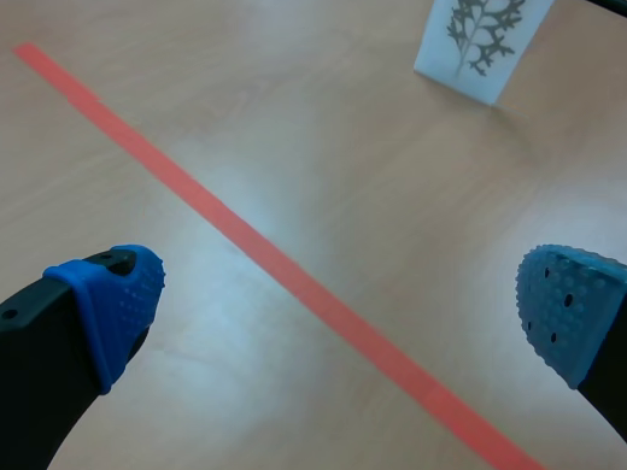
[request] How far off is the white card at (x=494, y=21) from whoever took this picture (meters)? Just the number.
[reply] 0.412
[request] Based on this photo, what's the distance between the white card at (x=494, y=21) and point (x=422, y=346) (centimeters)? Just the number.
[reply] 29.2
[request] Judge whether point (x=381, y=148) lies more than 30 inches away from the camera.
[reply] No.
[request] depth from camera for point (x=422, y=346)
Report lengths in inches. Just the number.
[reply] 11.8
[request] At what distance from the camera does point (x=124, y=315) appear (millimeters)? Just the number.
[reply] 98
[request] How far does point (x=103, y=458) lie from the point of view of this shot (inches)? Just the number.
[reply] 9.5
